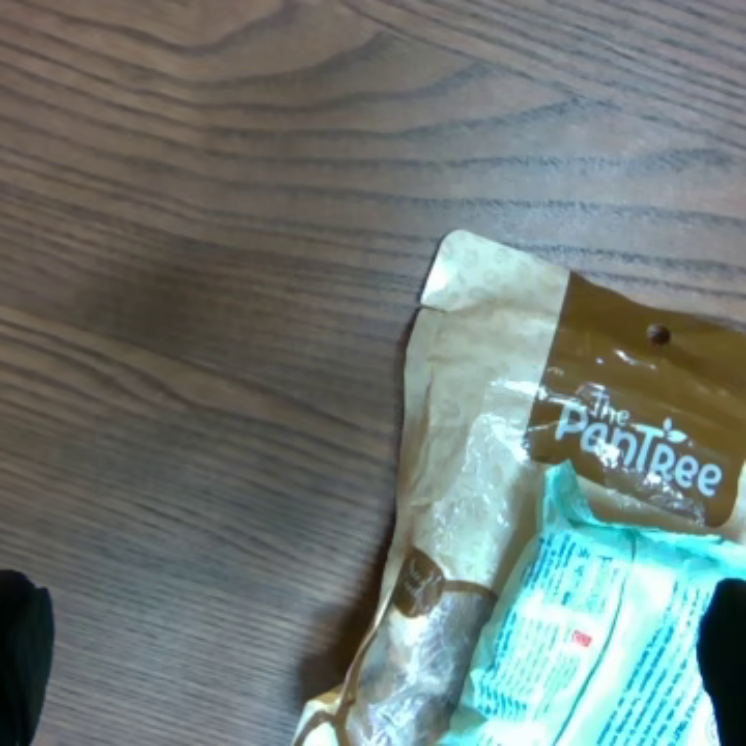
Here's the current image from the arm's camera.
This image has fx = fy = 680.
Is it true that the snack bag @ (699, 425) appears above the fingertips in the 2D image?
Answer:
yes
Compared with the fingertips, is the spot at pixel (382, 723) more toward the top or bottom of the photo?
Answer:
bottom
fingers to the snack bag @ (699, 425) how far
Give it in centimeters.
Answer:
~15.6 centimeters
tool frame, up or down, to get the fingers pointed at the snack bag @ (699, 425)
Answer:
down
